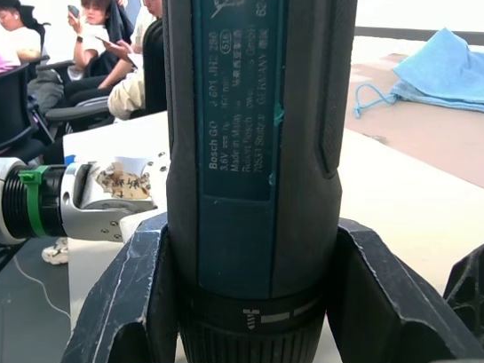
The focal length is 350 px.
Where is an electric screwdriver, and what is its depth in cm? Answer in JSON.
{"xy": [259, 42], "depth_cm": 5.6}
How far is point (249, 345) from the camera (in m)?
0.074
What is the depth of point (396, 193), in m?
0.336
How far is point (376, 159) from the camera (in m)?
0.397
